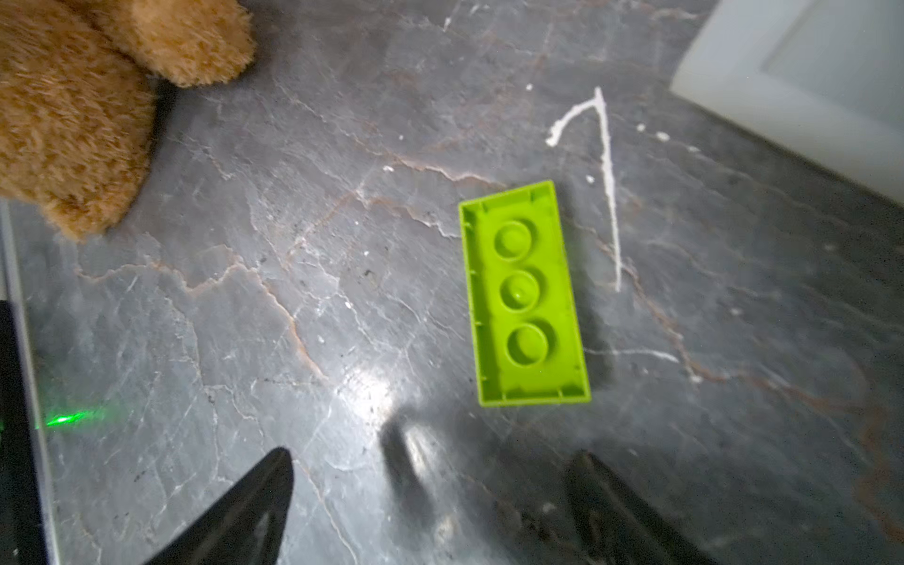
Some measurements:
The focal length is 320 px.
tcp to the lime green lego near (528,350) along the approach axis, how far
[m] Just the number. 0.017
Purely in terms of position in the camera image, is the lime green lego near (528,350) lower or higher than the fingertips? higher
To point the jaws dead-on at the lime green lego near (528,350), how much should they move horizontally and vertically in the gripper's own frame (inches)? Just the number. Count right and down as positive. (1.2, -1.0)
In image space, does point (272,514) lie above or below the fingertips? below
